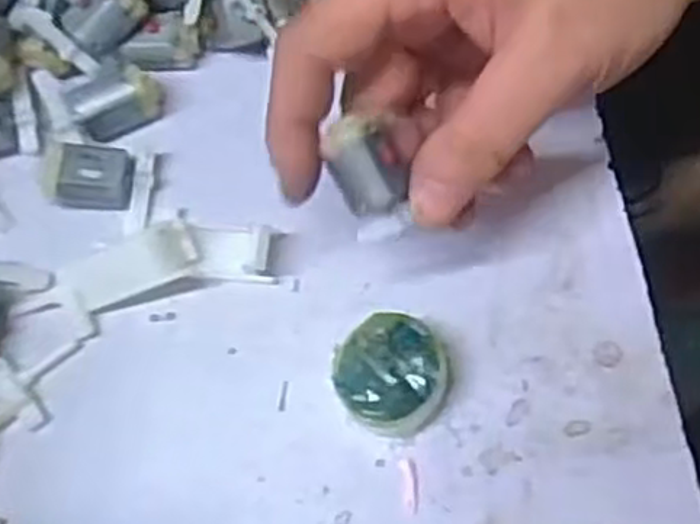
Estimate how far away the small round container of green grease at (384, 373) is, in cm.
30.2
